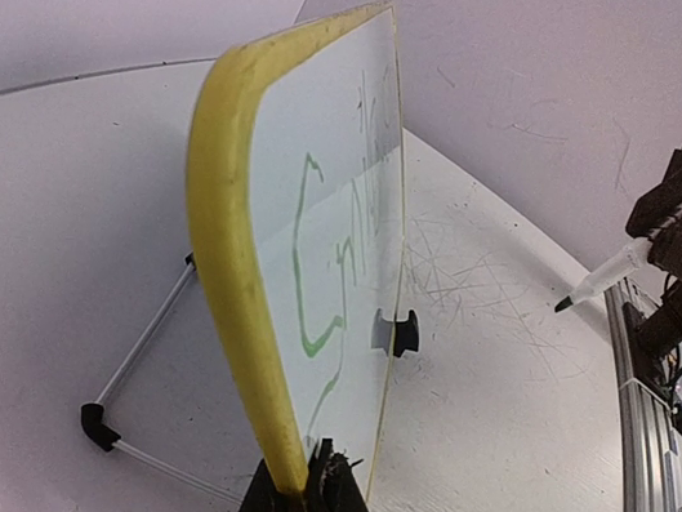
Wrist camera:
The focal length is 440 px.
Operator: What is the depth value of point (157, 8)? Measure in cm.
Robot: about 46.7 cm
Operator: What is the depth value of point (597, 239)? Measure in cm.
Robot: about 69.1 cm
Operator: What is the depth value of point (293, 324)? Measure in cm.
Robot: about 7.5 cm
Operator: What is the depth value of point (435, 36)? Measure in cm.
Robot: about 68.0 cm
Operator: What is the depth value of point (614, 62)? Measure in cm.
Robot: about 57.0 cm
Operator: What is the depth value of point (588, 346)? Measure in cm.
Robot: about 48.8 cm
